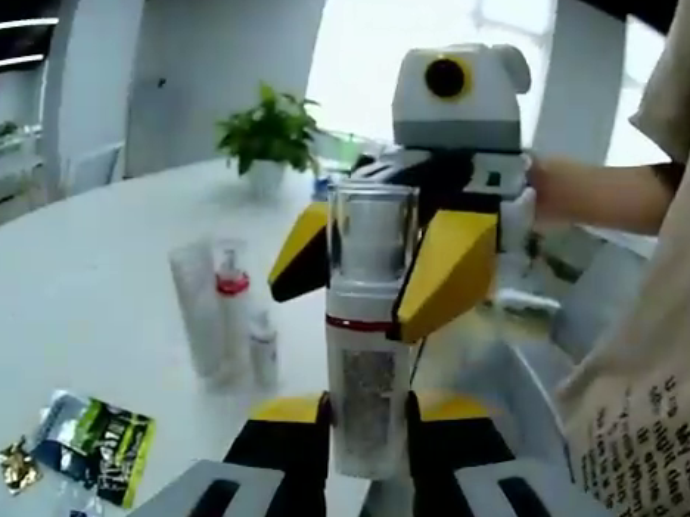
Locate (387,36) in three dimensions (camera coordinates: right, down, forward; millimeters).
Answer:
(301, -1696, 1927)

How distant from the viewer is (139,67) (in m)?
2.33

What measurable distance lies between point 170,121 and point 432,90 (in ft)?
10.63

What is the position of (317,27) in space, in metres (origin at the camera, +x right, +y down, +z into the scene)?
(-0.242, -1.868, 2.016)

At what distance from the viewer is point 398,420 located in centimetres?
9.7

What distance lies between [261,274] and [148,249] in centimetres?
27.7

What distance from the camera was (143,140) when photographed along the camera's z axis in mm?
2658

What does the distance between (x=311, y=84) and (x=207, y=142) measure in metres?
1.12

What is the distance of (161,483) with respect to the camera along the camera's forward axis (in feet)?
0.66

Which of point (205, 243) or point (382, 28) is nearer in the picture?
point (205, 243)

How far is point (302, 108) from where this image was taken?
94.1 cm

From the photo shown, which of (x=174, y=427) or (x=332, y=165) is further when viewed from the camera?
(x=332, y=165)

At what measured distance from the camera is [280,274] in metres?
0.09

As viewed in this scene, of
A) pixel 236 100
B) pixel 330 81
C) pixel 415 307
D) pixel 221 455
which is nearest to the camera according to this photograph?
pixel 415 307

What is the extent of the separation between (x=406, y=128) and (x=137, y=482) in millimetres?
381

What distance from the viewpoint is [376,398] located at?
0.304ft

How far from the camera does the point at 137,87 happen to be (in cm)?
242.7

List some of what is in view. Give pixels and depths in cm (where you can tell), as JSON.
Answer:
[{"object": "tube", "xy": [198, 311], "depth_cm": 27.6}, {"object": "smaller bottle", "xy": [266, 348], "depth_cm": 31.4}, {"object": "clear cap", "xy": [370, 237]}, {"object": "white table", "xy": [47, 293]}, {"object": "small red-capped bottle", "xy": [235, 314], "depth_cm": 32.2}]
